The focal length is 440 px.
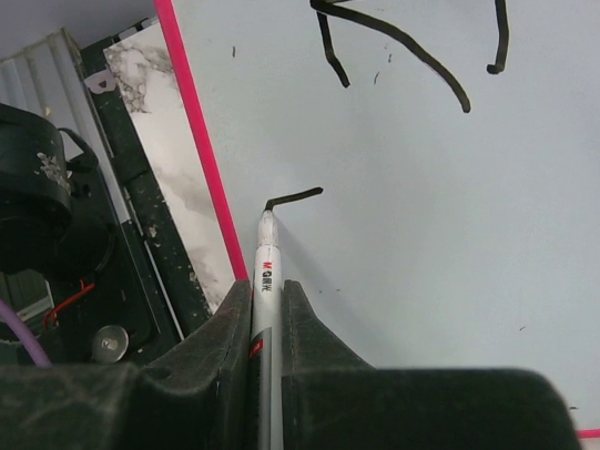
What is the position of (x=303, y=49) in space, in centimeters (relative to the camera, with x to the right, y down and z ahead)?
(0.1, -6.1, 15.3)

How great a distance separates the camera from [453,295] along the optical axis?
7.96 inches

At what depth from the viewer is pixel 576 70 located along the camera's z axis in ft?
0.508

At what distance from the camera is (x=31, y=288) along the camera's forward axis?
0.361 m

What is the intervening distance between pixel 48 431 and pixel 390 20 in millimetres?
152

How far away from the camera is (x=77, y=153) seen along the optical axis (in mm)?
399

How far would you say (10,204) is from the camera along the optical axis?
243 millimetres

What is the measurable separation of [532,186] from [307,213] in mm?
91

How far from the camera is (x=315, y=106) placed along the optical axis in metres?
0.162

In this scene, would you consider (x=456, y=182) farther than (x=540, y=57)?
Yes

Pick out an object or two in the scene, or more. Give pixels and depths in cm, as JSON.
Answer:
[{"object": "marker", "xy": [264, 288], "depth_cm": 13.8}]

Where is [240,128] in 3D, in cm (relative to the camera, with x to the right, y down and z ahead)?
(-2.3, -3.7, 16.6)

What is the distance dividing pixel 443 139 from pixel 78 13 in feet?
1.612

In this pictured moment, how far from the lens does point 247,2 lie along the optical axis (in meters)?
0.146

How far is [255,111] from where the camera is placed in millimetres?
163

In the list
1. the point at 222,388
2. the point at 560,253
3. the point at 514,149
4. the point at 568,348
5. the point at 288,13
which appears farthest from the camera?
the point at 568,348

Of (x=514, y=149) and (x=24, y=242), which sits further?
(x=24, y=242)

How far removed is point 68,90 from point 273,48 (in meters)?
0.400
